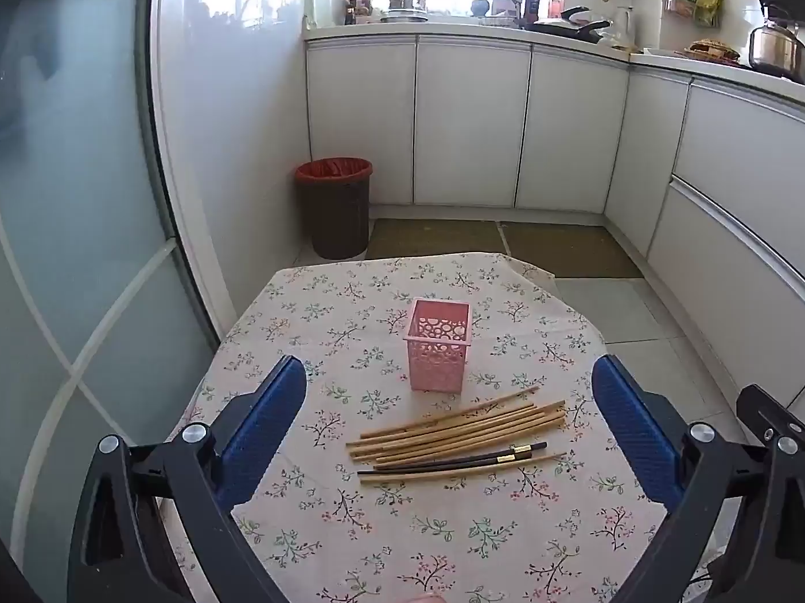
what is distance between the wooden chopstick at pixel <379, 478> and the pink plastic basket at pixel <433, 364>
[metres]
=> approx. 0.153 metres
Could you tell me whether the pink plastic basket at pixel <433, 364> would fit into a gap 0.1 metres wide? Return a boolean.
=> true
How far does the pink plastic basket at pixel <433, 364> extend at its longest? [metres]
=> approx. 0.119 metres
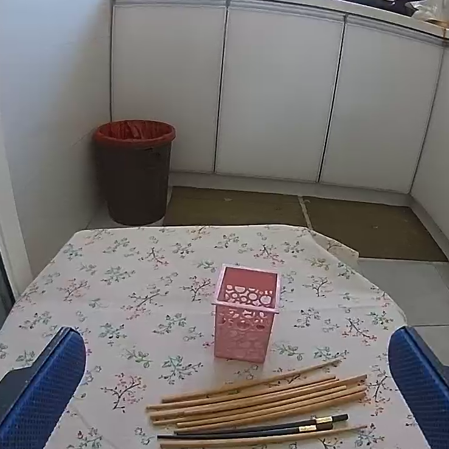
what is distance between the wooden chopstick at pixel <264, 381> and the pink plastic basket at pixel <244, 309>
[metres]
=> approx. 0.103 metres
